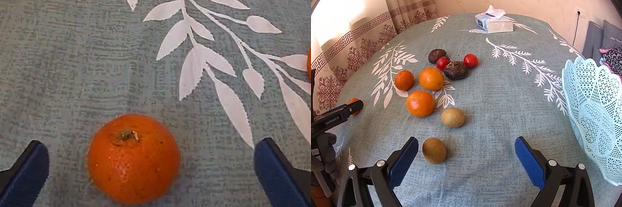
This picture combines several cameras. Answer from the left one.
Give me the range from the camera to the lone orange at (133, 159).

101 millimetres

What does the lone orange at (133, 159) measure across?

37 millimetres

